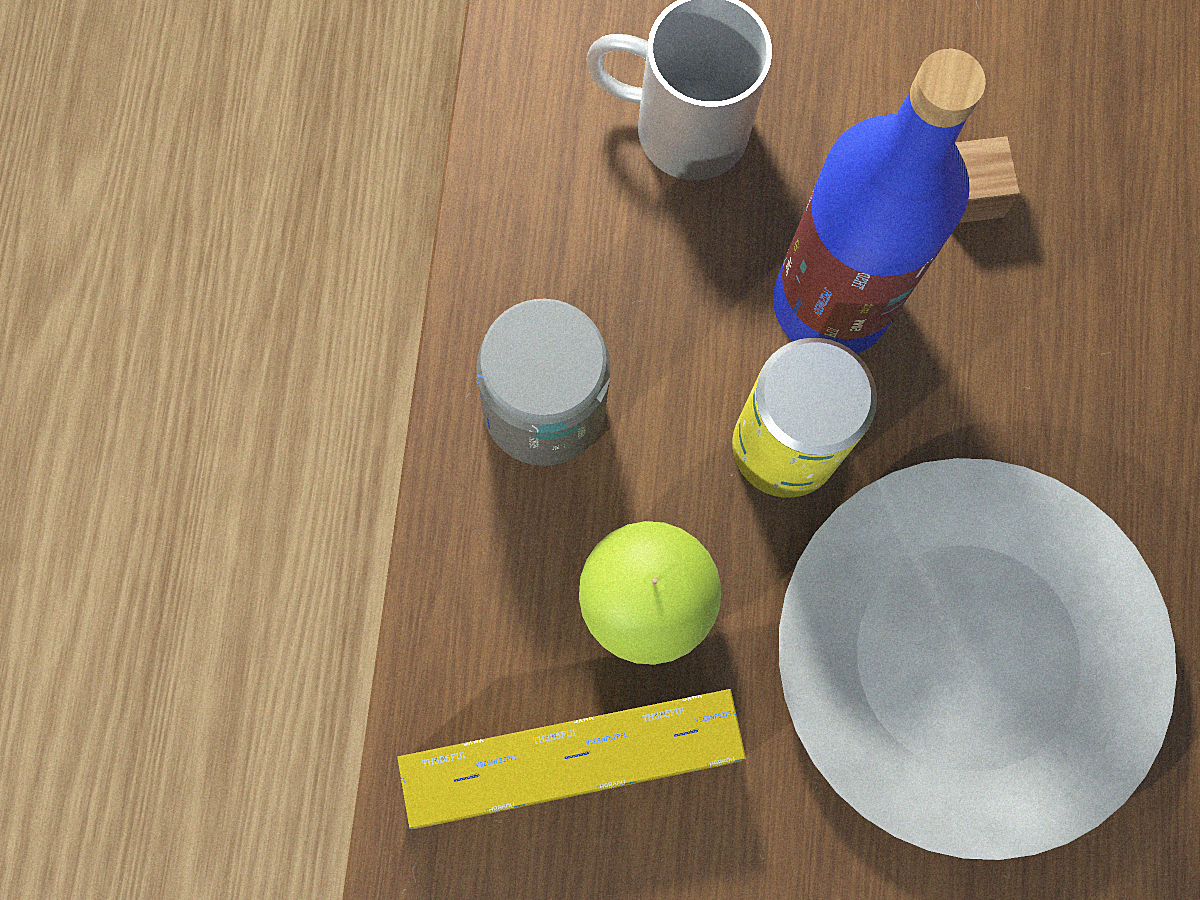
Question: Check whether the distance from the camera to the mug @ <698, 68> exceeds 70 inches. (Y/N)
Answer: N.

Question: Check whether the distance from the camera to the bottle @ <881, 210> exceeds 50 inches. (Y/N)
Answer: N.

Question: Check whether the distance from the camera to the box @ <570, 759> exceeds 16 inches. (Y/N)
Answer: Y.

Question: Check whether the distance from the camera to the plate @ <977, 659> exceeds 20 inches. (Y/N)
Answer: Y.

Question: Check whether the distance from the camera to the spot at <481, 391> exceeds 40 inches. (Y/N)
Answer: N.

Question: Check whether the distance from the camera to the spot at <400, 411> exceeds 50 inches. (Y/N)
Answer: Y.

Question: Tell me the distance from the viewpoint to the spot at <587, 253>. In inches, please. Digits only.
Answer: 38.9

